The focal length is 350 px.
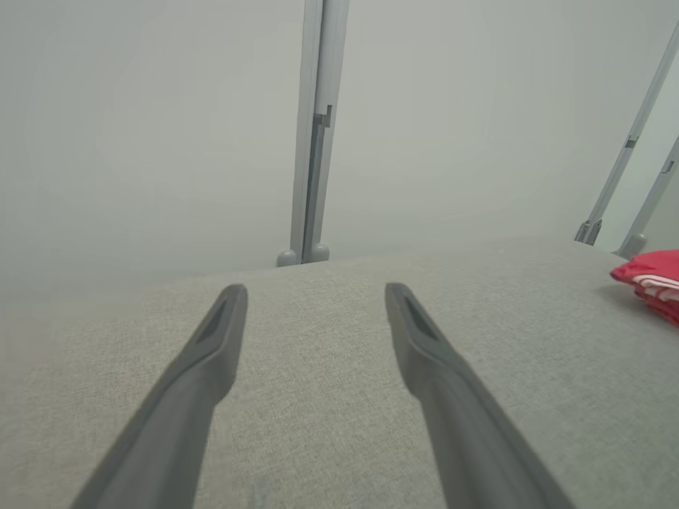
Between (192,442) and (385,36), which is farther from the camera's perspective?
(385,36)

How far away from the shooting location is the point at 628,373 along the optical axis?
271 mm

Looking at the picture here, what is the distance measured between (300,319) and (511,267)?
29.1 centimetres

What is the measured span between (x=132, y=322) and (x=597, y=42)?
1099 millimetres

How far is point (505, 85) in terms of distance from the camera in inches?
29.84

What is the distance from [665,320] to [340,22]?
58.9 centimetres

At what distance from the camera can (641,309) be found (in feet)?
1.218

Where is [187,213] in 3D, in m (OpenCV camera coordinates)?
(-0.248, -0.068, 0.553)

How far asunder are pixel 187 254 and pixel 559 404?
0.549 m

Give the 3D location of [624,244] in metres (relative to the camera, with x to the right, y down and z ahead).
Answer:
(0.855, -0.031, 1.050)

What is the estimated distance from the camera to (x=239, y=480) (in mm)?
156

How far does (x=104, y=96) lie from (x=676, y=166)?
1.271 meters

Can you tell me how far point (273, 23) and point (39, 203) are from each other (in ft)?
1.372

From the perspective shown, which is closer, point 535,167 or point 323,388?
point 323,388

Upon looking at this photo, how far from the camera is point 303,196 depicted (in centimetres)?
65.3

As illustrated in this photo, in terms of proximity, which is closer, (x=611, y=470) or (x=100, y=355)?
(x=611, y=470)

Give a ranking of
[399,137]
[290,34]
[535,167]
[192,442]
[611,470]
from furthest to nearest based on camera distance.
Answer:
1. [535,167]
2. [399,137]
3. [290,34]
4. [611,470]
5. [192,442]

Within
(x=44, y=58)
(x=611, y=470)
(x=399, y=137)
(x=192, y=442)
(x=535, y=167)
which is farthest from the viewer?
(x=535, y=167)

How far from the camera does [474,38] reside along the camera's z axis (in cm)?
67.4

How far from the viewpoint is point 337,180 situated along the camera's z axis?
67.7 cm

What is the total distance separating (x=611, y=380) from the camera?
0.260 meters

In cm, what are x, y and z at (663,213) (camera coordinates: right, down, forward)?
(86.8, -10.9, 93.2)

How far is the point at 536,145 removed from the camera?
88.4cm
